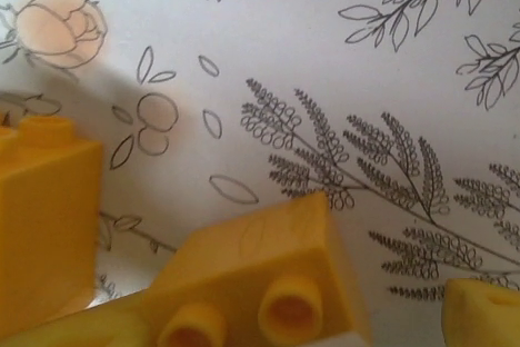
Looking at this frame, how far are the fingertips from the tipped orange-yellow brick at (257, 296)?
Close to 3.1 centimetres.
